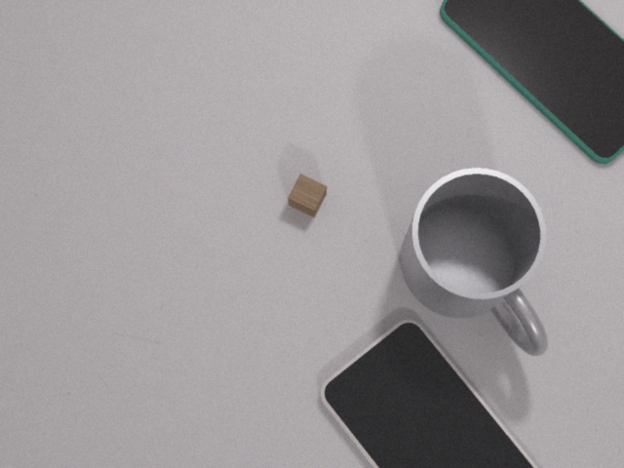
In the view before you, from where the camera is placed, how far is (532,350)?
0.578 m

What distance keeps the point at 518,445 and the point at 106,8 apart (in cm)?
37.0

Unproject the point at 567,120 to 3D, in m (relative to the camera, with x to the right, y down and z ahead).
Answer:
(0.157, -0.070, 0.650)

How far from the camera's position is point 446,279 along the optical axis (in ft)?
2.078

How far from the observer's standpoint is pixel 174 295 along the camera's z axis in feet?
2.085

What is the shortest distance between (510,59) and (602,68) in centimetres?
5.7

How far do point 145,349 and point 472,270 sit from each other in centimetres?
20.1

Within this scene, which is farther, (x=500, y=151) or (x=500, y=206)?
(x=500, y=151)

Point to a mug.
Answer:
(478,252)

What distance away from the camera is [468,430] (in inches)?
24.04

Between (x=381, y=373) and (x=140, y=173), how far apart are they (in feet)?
0.628

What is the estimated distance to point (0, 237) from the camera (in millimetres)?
643

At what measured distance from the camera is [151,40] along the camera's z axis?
2.197ft

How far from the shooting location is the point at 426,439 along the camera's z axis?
61.0 cm

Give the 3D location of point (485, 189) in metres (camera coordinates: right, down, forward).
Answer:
(0.098, -0.025, 0.599)

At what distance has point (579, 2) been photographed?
666mm

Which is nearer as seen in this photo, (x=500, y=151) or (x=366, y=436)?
(x=366, y=436)

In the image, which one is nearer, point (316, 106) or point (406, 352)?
point (406, 352)
